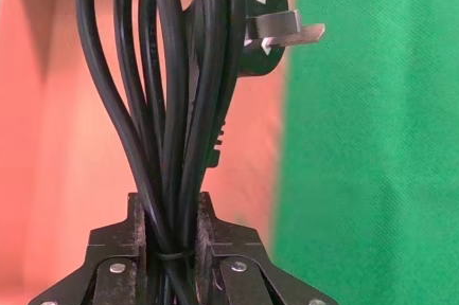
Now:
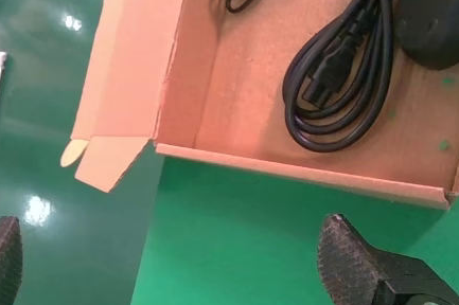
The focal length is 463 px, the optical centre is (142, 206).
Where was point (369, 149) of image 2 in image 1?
hidden
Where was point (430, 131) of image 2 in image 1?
hidden
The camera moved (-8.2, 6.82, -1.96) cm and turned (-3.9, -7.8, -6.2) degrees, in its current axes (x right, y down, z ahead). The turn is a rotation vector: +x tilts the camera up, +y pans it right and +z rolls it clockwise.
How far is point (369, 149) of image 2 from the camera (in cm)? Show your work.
In image 1: hidden, so can't triangulate
Depth ≈ 27.5 cm
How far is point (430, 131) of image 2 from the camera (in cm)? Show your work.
In image 1: hidden, so can't triangulate
Depth ≈ 25.6 cm
